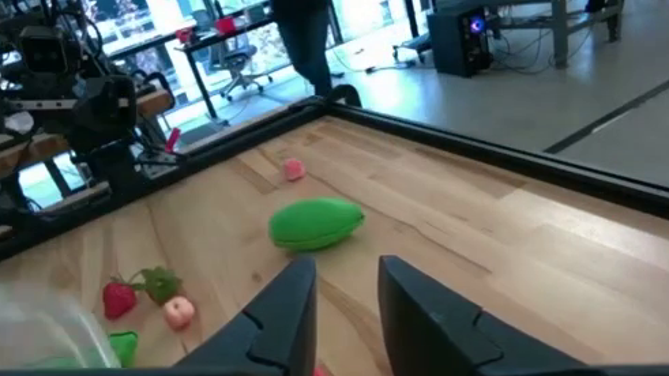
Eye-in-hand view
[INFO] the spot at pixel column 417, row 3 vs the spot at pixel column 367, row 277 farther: the spot at pixel column 417, row 3
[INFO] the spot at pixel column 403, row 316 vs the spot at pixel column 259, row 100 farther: the spot at pixel column 259, row 100
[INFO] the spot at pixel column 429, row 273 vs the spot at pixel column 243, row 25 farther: the spot at pixel column 243, row 25
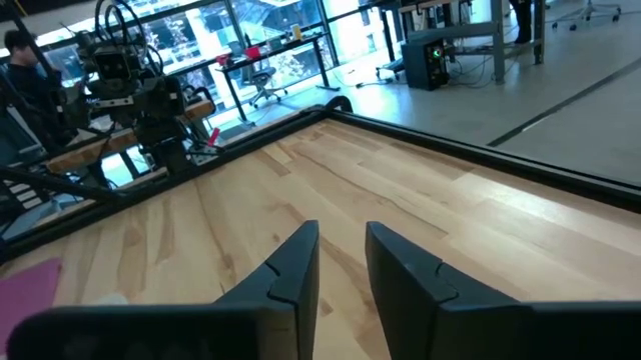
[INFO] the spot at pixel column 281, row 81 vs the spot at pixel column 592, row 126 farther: the spot at pixel column 281, row 81
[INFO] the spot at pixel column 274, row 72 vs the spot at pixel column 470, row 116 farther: the spot at pixel column 274, row 72
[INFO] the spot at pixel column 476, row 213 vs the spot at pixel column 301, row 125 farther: the spot at pixel column 301, row 125
